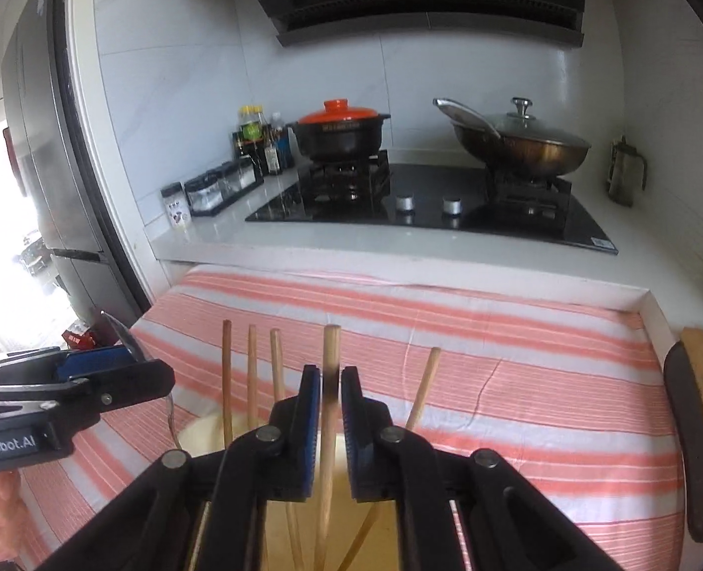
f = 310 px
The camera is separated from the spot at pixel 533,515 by 0.046 metres.
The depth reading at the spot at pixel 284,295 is 0.483 metres.
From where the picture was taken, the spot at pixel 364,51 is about 0.735 metres away.
